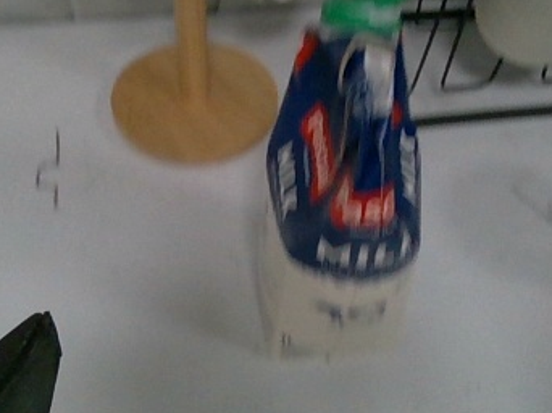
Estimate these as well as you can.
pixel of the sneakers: can't see any sneakers
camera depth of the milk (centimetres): 23.9
